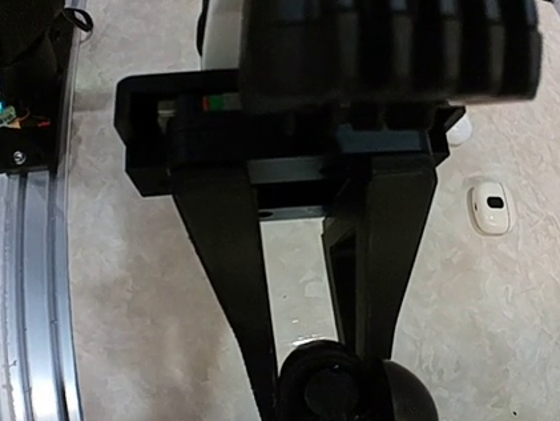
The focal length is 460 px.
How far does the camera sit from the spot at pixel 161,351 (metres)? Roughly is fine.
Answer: 0.33
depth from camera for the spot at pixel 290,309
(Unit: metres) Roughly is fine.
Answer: 0.36
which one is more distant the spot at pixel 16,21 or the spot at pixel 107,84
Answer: spot at pixel 107,84
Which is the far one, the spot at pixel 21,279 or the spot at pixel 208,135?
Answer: spot at pixel 21,279
